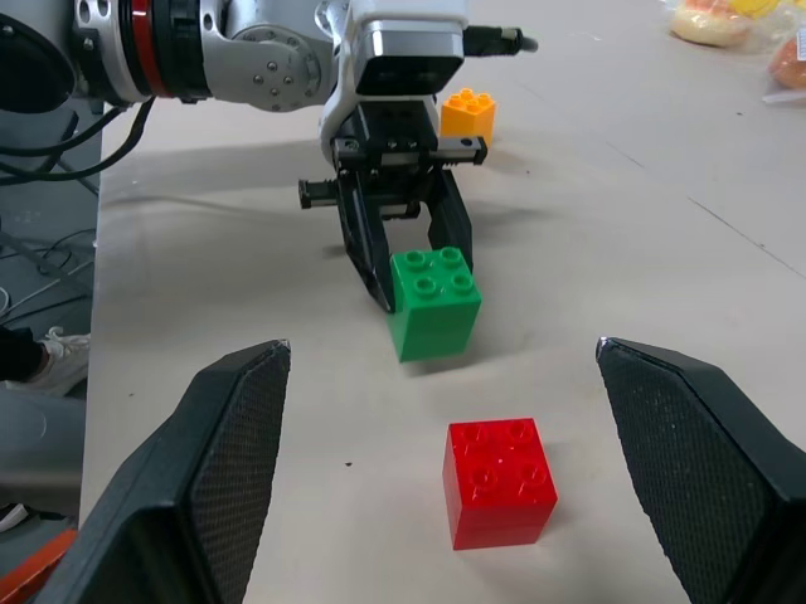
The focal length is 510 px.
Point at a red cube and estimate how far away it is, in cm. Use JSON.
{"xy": [500, 481], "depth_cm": 15.2}
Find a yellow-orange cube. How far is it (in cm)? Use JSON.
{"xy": [466, 113], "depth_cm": 35.8}
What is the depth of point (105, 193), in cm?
33.4
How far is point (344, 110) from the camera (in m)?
0.237
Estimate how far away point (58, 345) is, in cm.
116.7
